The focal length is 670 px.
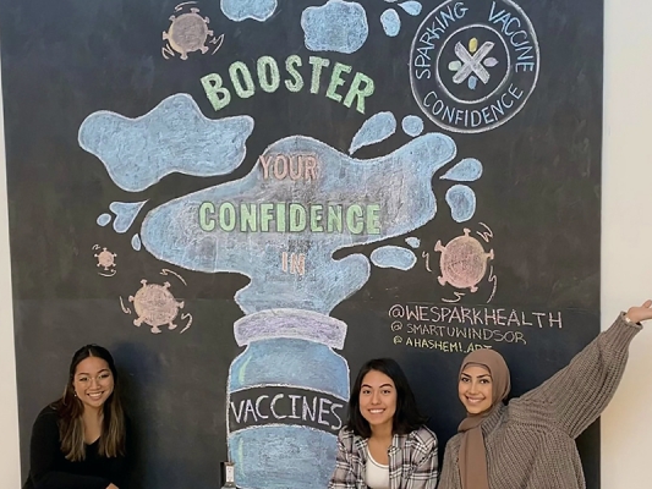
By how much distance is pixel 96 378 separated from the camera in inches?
90.1

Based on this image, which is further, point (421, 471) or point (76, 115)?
point (76, 115)

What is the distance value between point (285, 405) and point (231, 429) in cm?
22

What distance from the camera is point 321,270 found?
7.45 feet

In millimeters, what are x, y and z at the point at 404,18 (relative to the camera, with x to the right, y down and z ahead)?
(250, -719, 2148)

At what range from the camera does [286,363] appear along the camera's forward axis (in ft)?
7.62

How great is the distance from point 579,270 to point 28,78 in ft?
6.56

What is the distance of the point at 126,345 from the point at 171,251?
1.26 feet

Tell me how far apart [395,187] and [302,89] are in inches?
17.8

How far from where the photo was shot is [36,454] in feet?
7.43

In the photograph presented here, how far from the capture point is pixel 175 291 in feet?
7.83

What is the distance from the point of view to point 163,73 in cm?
233

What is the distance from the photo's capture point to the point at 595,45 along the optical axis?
1997mm

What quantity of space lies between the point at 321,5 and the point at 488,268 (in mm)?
1011

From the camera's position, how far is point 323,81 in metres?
2.23

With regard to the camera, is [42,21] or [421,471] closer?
[421,471]

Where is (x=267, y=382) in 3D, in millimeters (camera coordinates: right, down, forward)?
(-204, 477, 2342)

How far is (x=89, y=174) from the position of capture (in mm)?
2417

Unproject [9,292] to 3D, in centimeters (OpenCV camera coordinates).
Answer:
(-118, 18, 252)

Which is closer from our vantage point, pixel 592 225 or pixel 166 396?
pixel 592 225

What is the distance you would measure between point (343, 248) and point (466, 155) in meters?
0.50
